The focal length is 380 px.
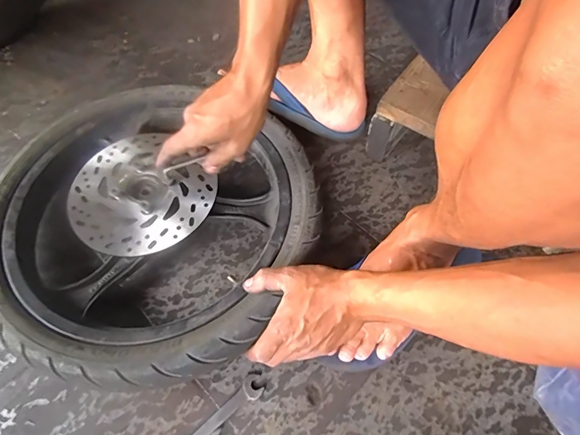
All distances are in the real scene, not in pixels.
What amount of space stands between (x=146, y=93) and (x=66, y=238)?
0.822 ft

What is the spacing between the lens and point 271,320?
16.30 inches

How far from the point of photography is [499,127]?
18.0 centimetres

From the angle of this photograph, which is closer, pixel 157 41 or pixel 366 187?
pixel 366 187

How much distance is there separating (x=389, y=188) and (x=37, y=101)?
0.643 metres

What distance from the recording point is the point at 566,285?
0.262 metres

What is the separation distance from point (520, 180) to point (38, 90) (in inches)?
31.69

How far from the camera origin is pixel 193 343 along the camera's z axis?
407mm

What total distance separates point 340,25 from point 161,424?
1.817ft

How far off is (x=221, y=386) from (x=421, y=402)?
234 mm

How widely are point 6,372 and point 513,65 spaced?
0.603 meters

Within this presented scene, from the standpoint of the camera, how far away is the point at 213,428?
0.433m

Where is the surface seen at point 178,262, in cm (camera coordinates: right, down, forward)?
(-15.7, 6.3, 53.5)

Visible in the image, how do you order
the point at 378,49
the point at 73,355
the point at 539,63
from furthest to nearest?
the point at 378,49 → the point at 73,355 → the point at 539,63

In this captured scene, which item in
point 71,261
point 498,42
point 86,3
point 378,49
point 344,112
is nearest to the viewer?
point 498,42

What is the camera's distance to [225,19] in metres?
0.775

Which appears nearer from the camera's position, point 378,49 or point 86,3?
point 378,49

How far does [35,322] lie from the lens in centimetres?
42.5

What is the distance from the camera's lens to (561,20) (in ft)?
0.419

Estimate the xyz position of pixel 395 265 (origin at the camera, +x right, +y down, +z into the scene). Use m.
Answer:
(0.120, 0.055, 0.440)

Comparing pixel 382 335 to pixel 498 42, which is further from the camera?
pixel 382 335

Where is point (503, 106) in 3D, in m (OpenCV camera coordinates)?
(0.094, -0.049, 0.172)

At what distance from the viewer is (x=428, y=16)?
434mm
